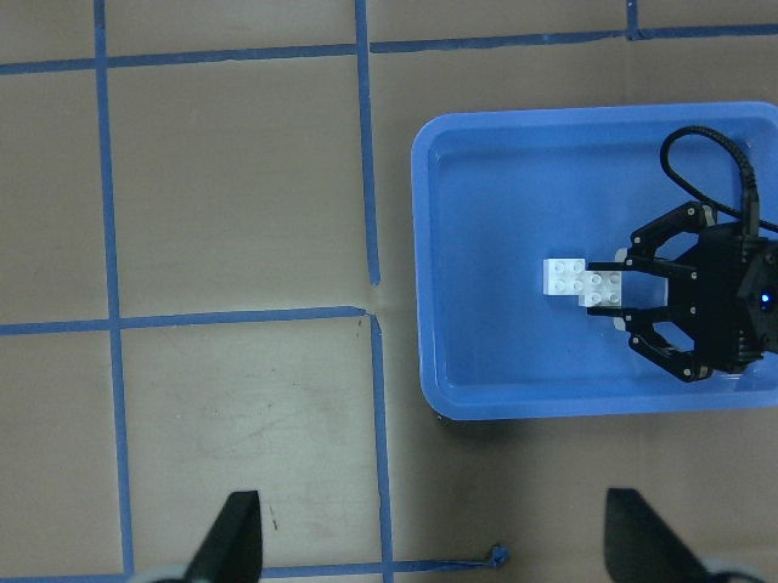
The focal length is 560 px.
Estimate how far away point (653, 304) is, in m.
0.52
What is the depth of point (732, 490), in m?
0.52
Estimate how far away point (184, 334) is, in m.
0.53
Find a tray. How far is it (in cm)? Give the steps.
Position in the image: (517, 188)
Edges: (593, 109), (605, 413)
Span in pixels = sqrt((605 - 593)^2 + (413 - 109)^2) = 304 px
Actual span ≈ 26.4 cm
Distance from the camera = focal length * actual span / span in pixels = 560 * 26.4 / 304 = 48.6 cm
